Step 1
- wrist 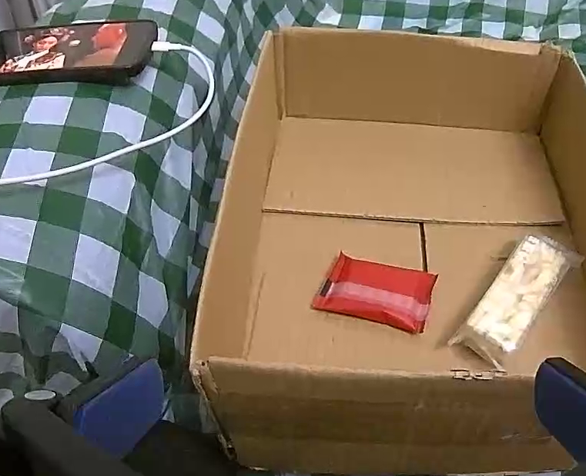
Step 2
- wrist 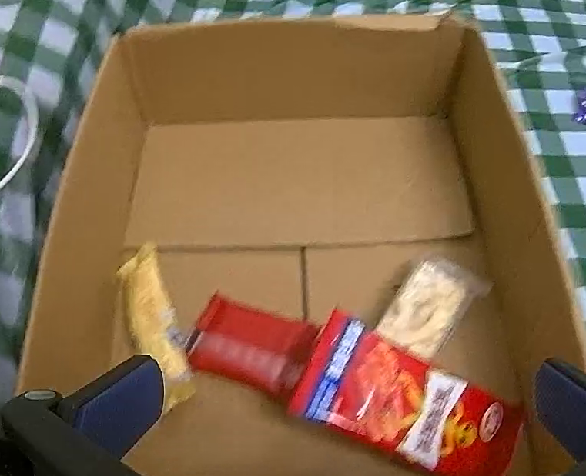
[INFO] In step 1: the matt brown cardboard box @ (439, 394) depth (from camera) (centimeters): 28.4
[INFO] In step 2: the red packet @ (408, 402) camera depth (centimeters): 30.9
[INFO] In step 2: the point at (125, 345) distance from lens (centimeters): 37.7
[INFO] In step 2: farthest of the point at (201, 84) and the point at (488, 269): point at (201, 84)
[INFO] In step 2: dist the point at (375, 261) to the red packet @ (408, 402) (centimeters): 12.7
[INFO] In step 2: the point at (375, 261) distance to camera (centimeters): 41.0
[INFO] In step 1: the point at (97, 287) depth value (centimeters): 33.8
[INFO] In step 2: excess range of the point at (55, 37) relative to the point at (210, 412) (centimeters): 9.3
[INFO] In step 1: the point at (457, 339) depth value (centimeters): 38.5
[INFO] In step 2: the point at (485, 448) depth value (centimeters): 30.8
